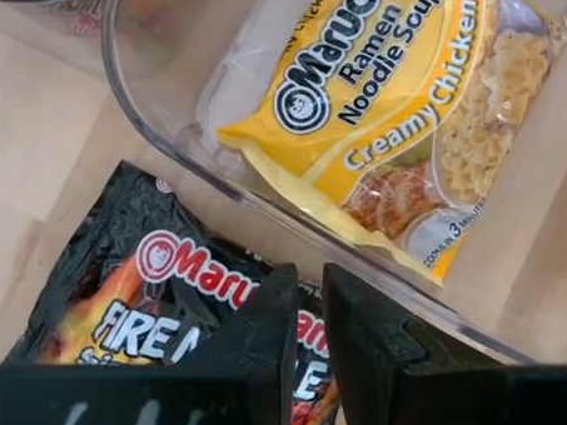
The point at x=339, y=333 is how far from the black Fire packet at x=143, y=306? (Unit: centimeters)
10.9
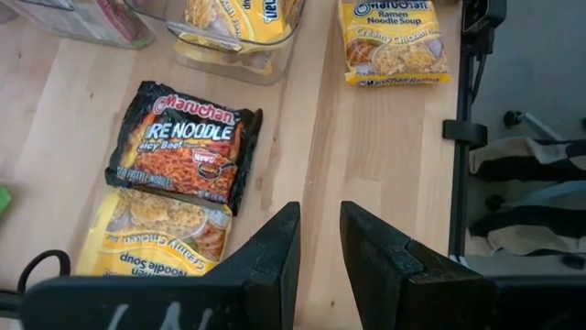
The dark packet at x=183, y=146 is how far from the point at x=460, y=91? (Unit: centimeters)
35.6
